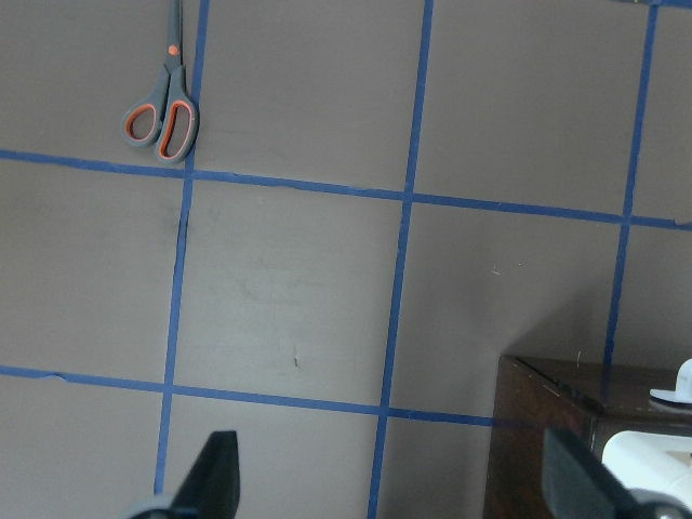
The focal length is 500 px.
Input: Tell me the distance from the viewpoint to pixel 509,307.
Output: 551mm
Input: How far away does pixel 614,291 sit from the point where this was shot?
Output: 550mm
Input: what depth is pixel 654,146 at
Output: 545mm
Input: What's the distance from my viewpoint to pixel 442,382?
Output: 554mm
